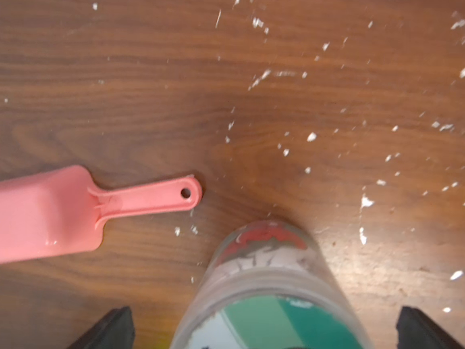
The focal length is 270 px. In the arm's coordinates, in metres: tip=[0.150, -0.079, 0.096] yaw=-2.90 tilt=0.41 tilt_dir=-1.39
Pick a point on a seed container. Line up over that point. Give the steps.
Seed container: pixel (271, 317)
Where the gripper would land: (257, 315)
Offset right in the picture ≈ 0.004 m
Offset up in the picture ≈ 0.003 m
Picture right, in the arm's axes = (cos(yaw), sin(yaw)) = (cos(-2.90), sin(-2.90)) = (-0.971, -0.239)
Picture up, in the arm's axes = (-sin(yaw), cos(yaw)) = (0.239, -0.971)
Move = offset right × picture right + offset up × picture up = 0.004 × (-0.971, -0.239) + 0.003 × (0.239, -0.971) = (-0.003, -0.004) m
Goal = tip + move = (0.150, -0.079) + (-0.003, -0.004) = (0.147, -0.083) m
Distance to move = √((-0.003)² + (-0.004)²) = 0.005 m
Lined up already (within 0.02 m)? 0.005 < 0.02, so yes
